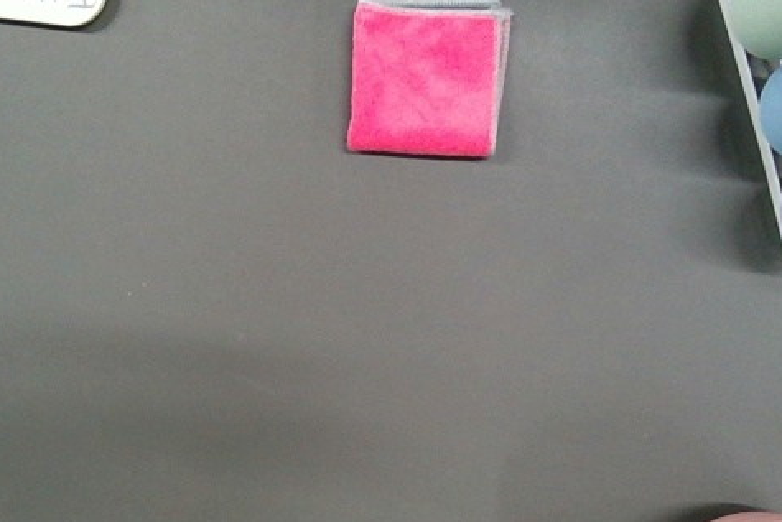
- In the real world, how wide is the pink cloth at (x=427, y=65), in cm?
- 12.0 cm
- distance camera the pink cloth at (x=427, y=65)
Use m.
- 0.507 m
